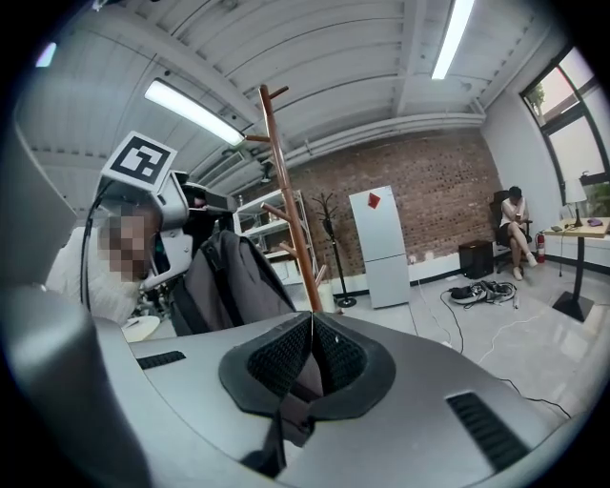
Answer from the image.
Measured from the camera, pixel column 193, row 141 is 1.36 meters away.
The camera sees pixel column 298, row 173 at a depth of 2.29 meters.
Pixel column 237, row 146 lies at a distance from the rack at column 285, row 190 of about 2.20 meters.
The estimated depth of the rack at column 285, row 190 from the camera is 0.36 meters.
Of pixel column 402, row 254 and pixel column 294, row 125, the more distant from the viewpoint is pixel column 294, row 125.
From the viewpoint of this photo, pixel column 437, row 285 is 1.55 meters away.
